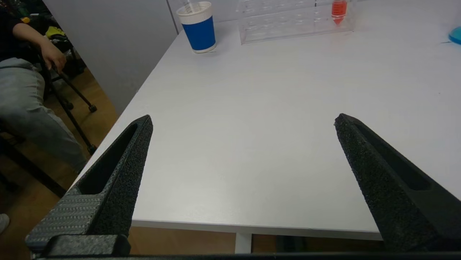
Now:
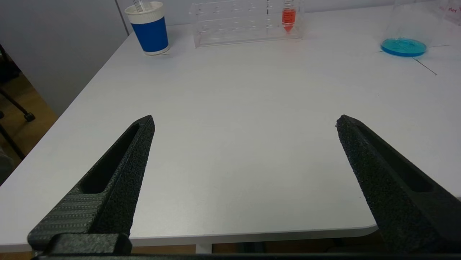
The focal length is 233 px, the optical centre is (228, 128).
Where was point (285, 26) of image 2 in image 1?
[335, 19]
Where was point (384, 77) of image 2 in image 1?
[450, 72]
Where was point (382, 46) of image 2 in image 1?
[451, 36]
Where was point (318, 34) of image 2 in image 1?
[372, 25]
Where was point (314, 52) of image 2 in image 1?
[366, 46]
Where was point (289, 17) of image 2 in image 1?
[340, 9]
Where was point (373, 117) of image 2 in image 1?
[431, 117]
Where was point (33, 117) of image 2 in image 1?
[95, 109]
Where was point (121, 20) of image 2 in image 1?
[171, 19]
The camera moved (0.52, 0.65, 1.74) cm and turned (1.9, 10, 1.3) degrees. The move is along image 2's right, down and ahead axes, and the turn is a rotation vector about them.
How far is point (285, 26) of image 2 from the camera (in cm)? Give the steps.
In image 1: (335, 19)
Lens distortion: small
Corrected for the turn = (335, 19) rotated by (-1.9, -10, -1.3) degrees = (286, 33)
Disparity in y = 33 − 26 = 7 px, too small to triangulate
Depth ≈ 50.7 cm
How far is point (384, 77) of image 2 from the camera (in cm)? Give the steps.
In image 1: (450, 72)
Lens distortion: small
Corrected for the turn = (450, 72) rotated by (-1.9, -10, -1.3) degrees = (381, 83)
Disparity in y = 83 − 77 = 6 px, too small to triangulate
Depth ≈ 37.0 cm
